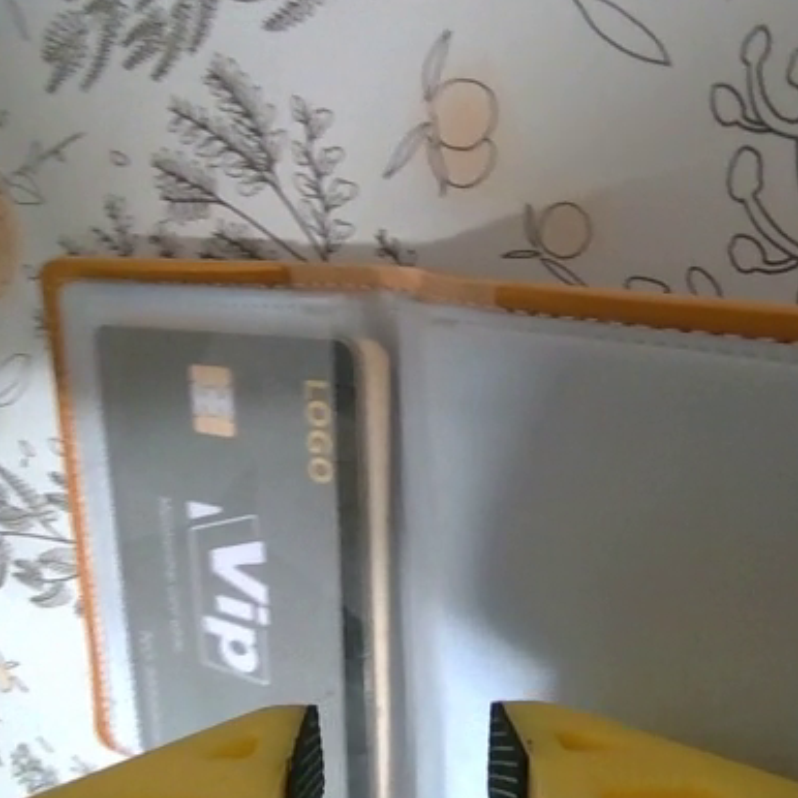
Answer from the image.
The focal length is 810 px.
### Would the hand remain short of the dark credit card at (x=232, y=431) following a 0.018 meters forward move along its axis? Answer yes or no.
yes

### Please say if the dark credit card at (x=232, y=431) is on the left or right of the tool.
left

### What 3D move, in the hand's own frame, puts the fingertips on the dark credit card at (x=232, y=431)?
left 0.025 meters, then up 0.021 meters, then forward 0.040 meters

